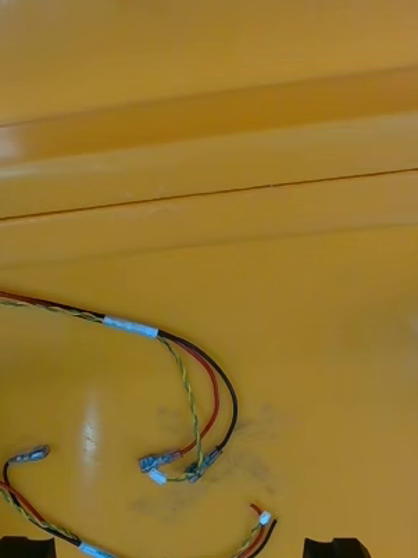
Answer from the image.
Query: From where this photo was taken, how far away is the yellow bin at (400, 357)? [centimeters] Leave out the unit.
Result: 24.3
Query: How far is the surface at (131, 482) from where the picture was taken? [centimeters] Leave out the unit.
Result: 27.5
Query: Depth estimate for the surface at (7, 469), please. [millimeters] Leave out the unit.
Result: 273
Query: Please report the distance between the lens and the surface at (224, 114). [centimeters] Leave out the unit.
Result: 17.3
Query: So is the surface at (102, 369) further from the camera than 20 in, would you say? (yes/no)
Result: No
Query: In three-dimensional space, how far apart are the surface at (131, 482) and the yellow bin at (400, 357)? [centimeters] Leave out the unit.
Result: 14.5
